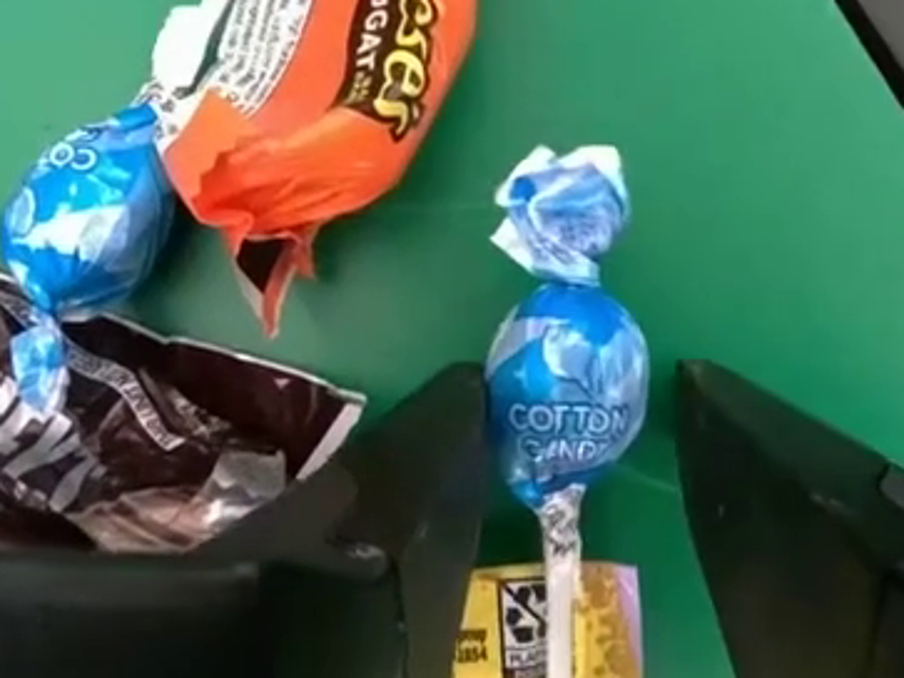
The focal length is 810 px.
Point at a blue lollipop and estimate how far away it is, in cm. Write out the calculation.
Position in the image: (566, 360)
Endpoints: (491, 422), (641, 422)
Size in the image = 641 - 491 = 150 px
True size ≈ 1.7 cm
Depth = focal length · true size / size in the image = 810 · 1.7 / 150 = 9.2 cm
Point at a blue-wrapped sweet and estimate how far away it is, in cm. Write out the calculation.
Position in the image: (85, 223)
Endpoints: (10, 203), (134, 287)
Size in the image = √((134 - 10)² + (287 - 203)²) = 150 px
True size ≈ 1.7 cm
Depth = focal length · true size / size in the image = 810 · 1.7 / 150 = 9.2 cm
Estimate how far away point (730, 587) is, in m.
0.086
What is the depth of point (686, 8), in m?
0.113
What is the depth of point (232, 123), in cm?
9.1
